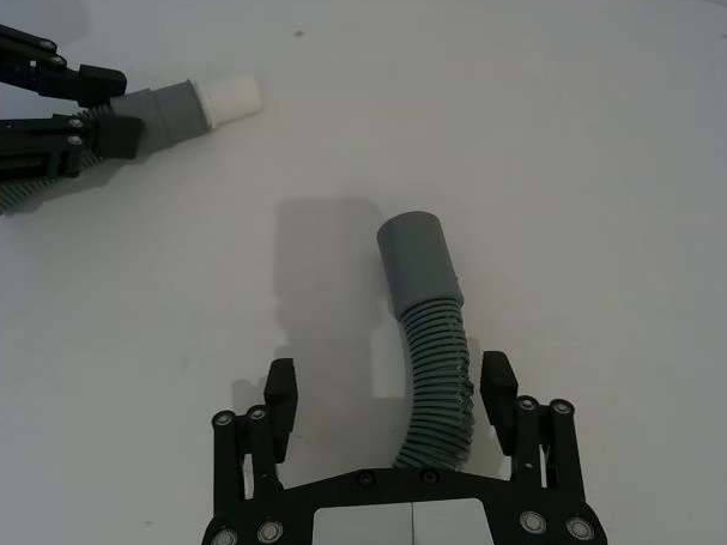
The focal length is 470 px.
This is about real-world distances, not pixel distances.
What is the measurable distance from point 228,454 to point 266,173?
0.416 ft

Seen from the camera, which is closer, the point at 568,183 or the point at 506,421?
the point at 506,421

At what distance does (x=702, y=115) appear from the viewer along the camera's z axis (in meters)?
0.24

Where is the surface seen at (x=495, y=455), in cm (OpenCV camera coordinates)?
(5.1, 7.1, 18.2)

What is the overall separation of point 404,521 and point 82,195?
0.638 ft

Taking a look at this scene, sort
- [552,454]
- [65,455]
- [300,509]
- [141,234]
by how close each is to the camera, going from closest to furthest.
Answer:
[300,509], [552,454], [65,455], [141,234]

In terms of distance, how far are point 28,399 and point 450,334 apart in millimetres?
165

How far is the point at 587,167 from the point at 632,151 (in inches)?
1.02

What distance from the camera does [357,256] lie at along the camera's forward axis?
0.672 ft

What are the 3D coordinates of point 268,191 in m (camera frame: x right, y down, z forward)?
(-0.043, -0.037, 0.213)

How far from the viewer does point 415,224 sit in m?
0.18

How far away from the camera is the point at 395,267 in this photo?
0.18 metres

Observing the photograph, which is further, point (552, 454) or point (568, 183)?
point (568, 183)

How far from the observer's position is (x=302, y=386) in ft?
0.61

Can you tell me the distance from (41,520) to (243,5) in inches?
9.81

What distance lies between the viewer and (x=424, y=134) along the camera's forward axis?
225 millimetres

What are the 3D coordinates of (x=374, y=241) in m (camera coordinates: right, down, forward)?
(0.005, -0.014, 0.207)

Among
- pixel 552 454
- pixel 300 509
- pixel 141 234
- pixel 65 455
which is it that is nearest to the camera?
pixel 300 509

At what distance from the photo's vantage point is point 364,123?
0.23 m

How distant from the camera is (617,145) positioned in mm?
228

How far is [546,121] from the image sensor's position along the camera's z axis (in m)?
0.23

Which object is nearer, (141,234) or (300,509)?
(300,509)
